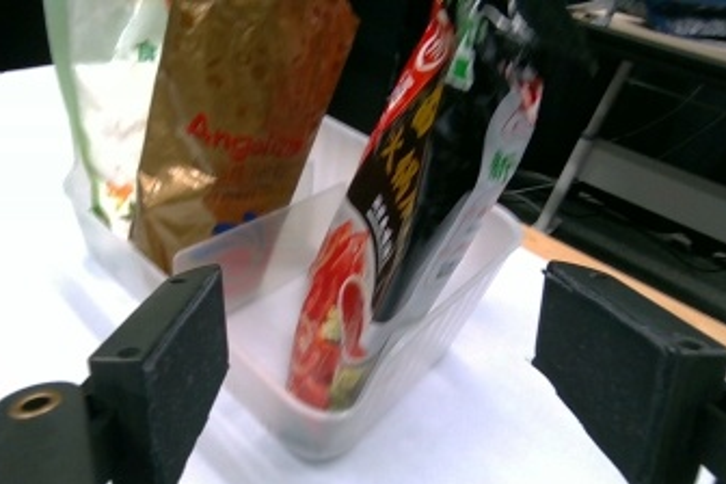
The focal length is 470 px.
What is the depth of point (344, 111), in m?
1.634
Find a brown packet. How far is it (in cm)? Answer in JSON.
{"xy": [253, 52], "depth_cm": 19.7}
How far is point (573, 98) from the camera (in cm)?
182.5
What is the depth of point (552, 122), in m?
1.911
